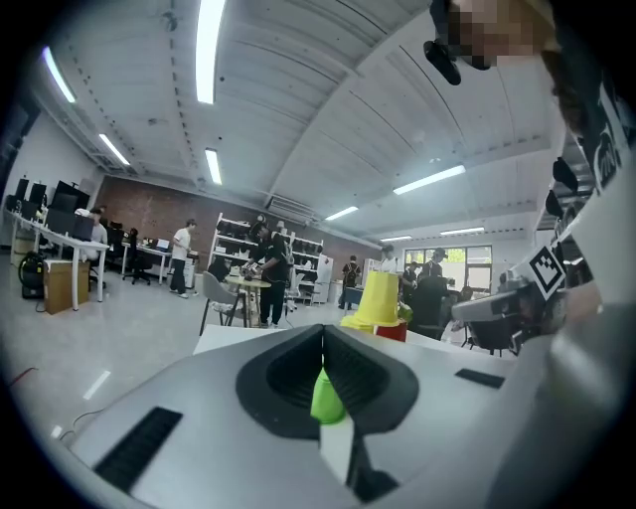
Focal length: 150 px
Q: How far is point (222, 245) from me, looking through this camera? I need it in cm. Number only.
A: 353.8
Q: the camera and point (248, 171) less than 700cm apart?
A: Yes.
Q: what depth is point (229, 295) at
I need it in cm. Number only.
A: 131.2
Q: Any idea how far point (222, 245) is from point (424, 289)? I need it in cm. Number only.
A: 428.1
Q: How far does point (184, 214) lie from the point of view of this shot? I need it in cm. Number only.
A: 325.1
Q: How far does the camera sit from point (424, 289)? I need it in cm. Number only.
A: 127.1
